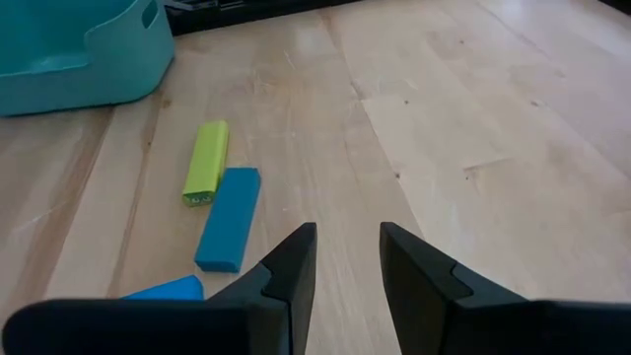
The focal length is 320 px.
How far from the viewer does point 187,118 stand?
0.297 m

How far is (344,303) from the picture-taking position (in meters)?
0.173

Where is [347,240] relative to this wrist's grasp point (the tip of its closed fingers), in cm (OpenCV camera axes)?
(0.8, 1.9, 8.9)

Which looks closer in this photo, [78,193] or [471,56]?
[78,193]

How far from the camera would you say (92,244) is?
21.7 centimetres

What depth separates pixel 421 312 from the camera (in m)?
0.072

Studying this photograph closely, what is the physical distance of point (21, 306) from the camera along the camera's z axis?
19.2 centimetres

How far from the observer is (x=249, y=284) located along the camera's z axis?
0.213ft

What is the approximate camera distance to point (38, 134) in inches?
12.06

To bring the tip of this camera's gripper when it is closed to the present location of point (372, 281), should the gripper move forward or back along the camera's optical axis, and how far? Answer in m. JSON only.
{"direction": "forward", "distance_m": 0.070}

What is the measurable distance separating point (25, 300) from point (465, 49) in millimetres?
408

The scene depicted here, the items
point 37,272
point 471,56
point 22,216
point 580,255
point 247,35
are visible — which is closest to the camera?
point 580,255

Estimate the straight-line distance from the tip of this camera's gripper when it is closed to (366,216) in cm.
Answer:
10.1

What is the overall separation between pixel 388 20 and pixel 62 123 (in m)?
0.371

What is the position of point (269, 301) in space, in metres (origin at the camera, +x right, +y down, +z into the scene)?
(-0.008, 0.022, 0.058)

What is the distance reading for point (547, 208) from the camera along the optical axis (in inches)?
7.75

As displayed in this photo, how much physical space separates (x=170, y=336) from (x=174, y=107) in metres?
0.313

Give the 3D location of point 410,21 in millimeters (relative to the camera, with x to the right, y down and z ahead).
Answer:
(110, -186, 375)

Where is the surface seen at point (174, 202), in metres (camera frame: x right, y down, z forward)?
(-0.104, 0.017, 0.233)

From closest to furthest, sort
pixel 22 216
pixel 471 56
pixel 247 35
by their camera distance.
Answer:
pixel 22 216 → pixel 471 56 → pixel 247 35

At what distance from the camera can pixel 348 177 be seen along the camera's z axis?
0.230 metres

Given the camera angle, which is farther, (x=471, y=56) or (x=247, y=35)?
(x=247, y=35)

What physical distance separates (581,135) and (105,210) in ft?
1.161

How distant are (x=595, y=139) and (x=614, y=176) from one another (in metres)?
0.035

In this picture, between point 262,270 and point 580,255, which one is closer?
point 262,270

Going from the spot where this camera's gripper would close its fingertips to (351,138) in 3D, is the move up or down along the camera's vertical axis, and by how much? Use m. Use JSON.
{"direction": "up", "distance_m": 0.051}

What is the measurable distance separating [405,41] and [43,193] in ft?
1.194
